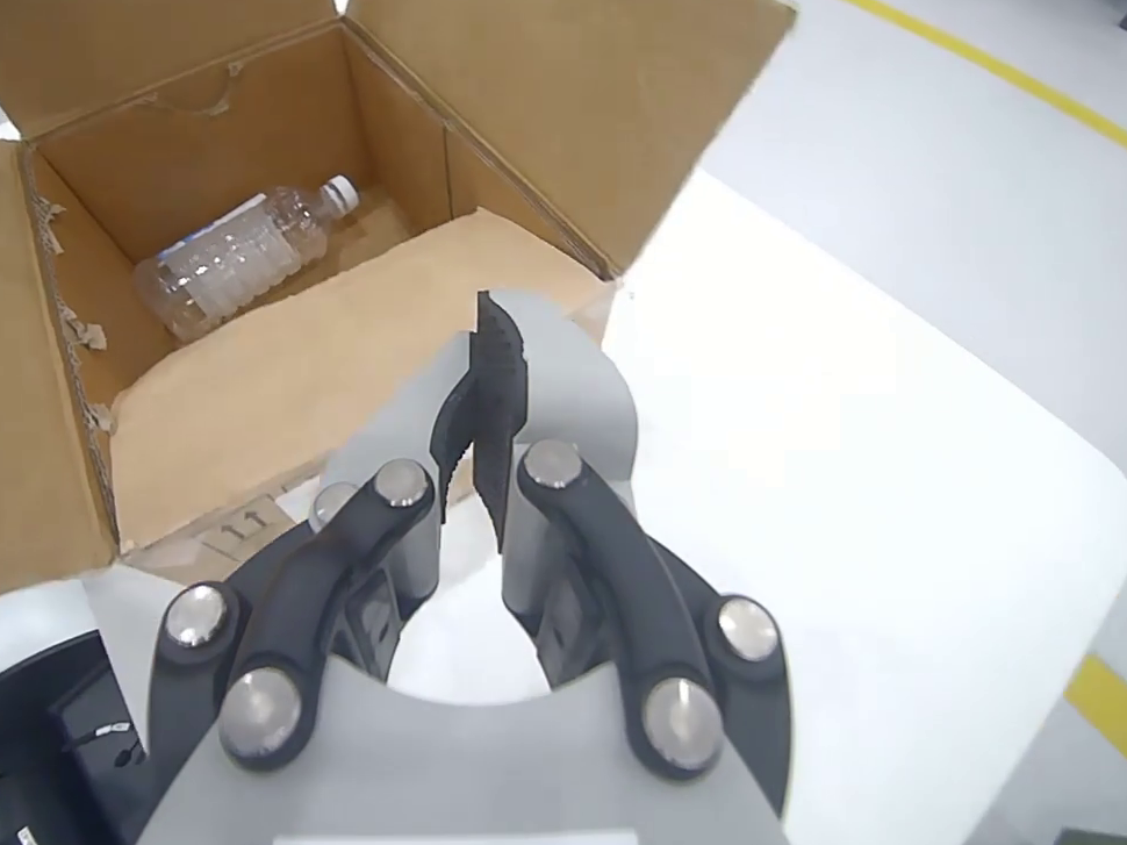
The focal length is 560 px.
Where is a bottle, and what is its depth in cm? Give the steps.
Pixel: (198, 281)
Endpoints: (229, 212), (273, 286)
Size in the image = √((273 − 229)² + (286 − 212)²) = 86 px
Real size ≈ 6.4 cm
Distance = focal length × real size ÷ size in the image = 560 × 6.4 ÷ 86 = 41.7 cm
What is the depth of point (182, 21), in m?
0.35
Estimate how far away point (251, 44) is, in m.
0.38
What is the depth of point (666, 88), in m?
0.23
